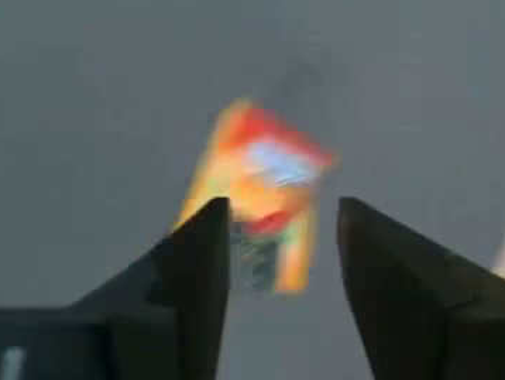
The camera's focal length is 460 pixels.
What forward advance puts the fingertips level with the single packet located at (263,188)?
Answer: 0.10 m along the approach axis.
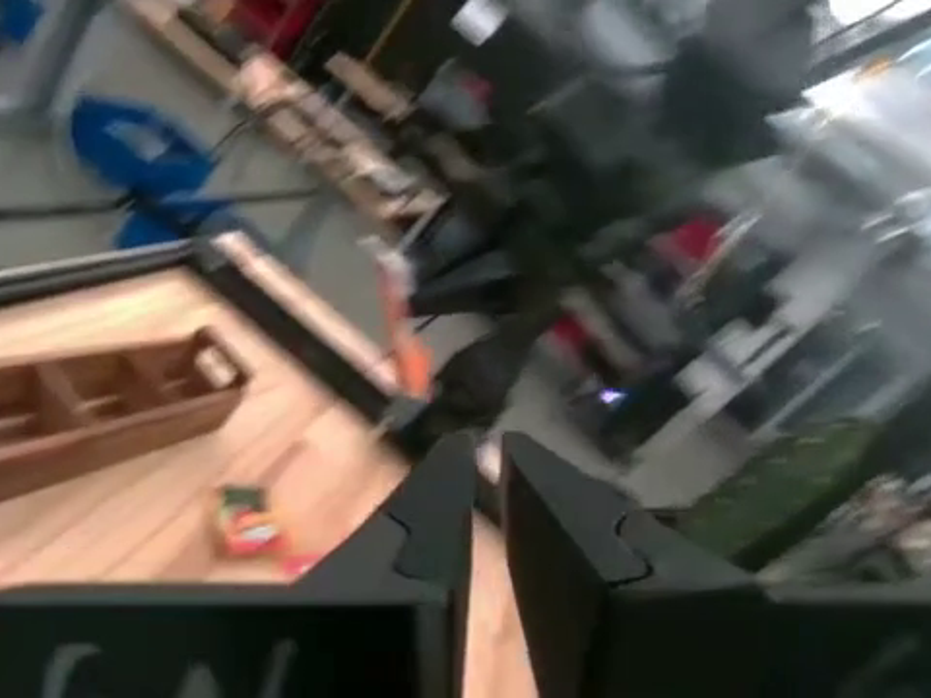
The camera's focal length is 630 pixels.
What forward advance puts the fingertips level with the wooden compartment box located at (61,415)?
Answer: 0.29 m along the approach axis.
